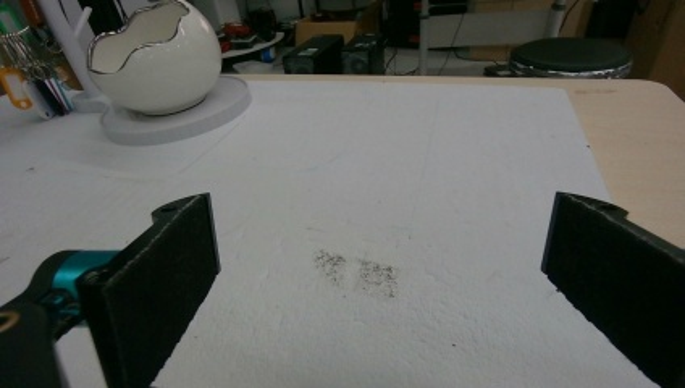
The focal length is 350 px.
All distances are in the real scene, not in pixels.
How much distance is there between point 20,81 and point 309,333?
495mm

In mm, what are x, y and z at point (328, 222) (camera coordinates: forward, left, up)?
(237, 9, -19)

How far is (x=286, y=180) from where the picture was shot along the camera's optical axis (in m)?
0.282

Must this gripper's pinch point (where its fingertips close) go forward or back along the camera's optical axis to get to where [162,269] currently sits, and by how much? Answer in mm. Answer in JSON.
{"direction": "back", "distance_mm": 45}

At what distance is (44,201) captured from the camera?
0.959 feet

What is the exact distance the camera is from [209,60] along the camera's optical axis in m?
0.369

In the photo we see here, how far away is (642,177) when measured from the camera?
267 millimetres

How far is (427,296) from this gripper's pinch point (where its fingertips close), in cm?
9.1

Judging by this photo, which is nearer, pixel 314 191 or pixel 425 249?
pixel 425 249

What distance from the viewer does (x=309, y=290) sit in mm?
193

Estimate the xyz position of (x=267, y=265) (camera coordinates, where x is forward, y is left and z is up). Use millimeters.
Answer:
(211, 45, -43)

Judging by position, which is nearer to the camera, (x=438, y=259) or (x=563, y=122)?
(x=438, y=259)

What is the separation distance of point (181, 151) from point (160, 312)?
30.6cm

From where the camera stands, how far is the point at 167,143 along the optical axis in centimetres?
35.7

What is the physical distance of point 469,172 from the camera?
0.267 m

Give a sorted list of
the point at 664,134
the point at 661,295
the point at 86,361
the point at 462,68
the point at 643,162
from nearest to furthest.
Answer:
the point at 661,295, the point at 86,361, the point at 643,162, the point at 664,134, the point at 462,68

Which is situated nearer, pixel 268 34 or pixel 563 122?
pixel 563 122

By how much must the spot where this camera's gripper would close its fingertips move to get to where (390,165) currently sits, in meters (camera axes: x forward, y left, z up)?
(0.172, -0.030, 0.031)

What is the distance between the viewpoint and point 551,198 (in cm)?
23.5

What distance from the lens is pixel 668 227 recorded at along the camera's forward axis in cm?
22.3

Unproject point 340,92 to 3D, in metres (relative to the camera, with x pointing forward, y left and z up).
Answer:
(0.420, 0.002, 0.122)

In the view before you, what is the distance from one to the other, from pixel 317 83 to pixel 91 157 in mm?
267

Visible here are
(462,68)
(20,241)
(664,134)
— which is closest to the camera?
(20,241)

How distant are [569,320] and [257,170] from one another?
23.7cm

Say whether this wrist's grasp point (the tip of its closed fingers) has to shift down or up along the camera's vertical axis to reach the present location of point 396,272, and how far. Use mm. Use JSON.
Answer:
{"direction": "down", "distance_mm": 36}

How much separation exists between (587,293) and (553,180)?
0.649 ft

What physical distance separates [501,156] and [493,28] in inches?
67.28
